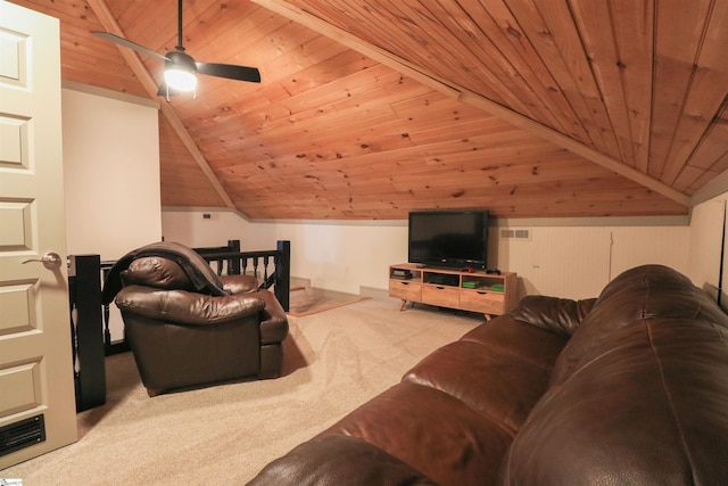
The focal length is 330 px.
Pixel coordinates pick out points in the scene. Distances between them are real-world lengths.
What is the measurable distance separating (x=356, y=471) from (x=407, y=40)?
2.14 m

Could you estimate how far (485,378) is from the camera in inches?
56.7

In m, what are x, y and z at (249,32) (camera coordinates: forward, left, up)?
(2.87, 1.00, 1.84)

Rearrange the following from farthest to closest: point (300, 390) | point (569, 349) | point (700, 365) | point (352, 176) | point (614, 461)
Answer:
point (352, 176) > point (300, 390) > point (569, 349) > point (700, 365) > point (614, 461)

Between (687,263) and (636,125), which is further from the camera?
(687,263)

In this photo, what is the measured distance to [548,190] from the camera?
3.41 metres

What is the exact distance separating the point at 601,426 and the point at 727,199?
82.4 inches

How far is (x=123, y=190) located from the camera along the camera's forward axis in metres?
3.87

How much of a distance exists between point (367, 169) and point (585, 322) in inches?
118

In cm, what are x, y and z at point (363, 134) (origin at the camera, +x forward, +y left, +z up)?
(353, 1, 116)

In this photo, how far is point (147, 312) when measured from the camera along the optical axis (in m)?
2.13

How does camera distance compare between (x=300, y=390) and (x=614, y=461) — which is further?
(x=300, y=390)

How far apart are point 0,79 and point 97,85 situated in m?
2.70

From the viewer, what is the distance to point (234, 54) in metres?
3.16

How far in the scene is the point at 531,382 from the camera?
4.75 ft

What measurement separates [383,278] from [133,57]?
4235 millimetres

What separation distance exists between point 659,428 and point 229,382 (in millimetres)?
2586

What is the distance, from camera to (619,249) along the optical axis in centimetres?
346

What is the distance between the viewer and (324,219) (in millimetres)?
5953

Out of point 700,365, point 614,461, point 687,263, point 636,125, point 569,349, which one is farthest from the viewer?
point 687,263

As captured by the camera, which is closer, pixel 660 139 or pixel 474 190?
pixel 660 139

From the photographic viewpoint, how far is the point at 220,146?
4.81m

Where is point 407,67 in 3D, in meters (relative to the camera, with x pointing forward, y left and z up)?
(2.58, -0.34, 1.38)
